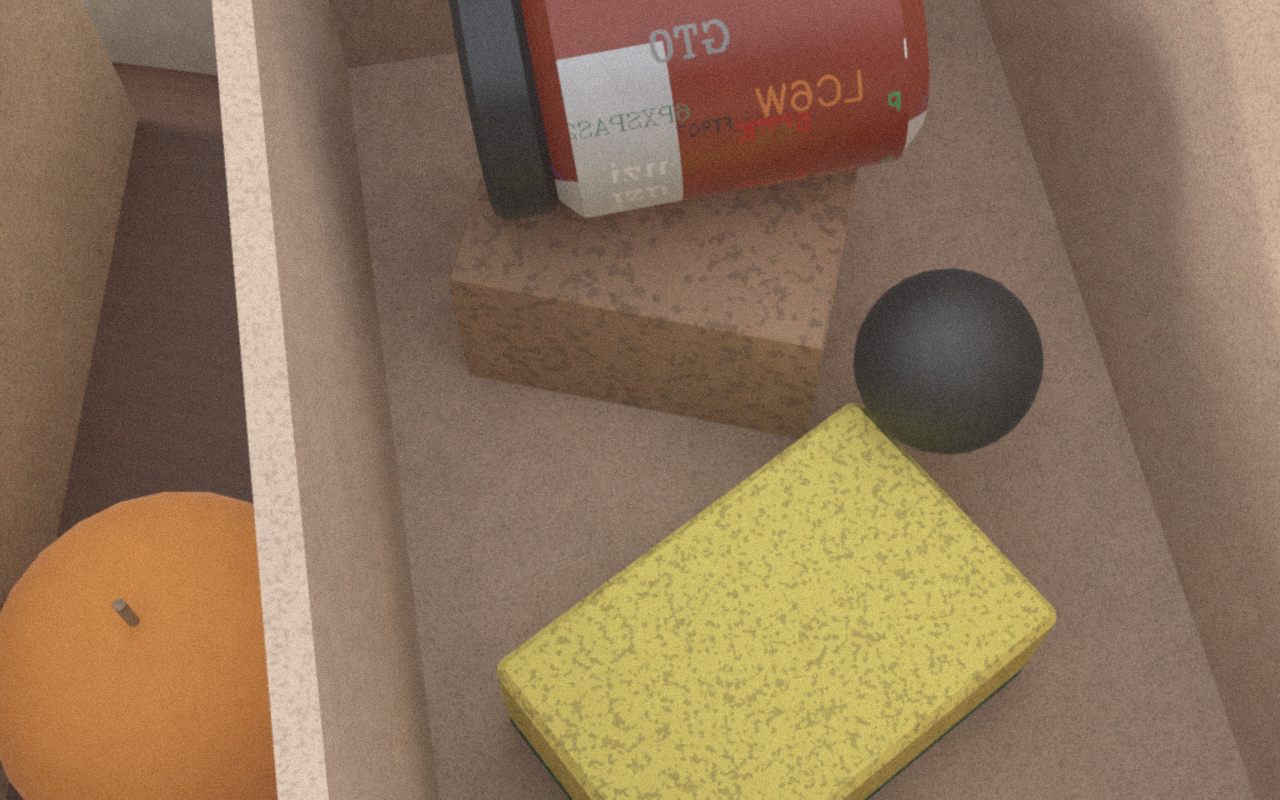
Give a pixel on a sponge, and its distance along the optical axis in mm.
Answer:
(781, 637), 356 mm

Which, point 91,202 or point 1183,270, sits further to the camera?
point 91,202

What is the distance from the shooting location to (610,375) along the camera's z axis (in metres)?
0.411

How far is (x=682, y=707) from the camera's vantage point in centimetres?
34.9

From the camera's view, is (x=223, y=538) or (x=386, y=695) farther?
(x=223, y=538)

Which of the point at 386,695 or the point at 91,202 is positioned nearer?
the point at 386,695

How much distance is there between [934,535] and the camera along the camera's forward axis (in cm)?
36.6

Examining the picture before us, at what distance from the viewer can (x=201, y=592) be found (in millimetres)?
330

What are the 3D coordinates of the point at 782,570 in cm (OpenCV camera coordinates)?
(3.2, 3.8, 36.2)

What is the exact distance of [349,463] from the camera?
0.306m

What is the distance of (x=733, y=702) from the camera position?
1.146 feet

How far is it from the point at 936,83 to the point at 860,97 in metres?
0.134

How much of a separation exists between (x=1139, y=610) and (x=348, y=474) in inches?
8.09

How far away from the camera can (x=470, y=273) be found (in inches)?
15.11

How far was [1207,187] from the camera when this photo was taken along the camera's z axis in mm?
352

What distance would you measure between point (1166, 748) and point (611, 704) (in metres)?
0.136

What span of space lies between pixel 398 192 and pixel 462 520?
10.1 centimetres

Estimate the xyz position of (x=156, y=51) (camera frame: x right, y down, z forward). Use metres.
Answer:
(-0.139, -0.100, 0.470)
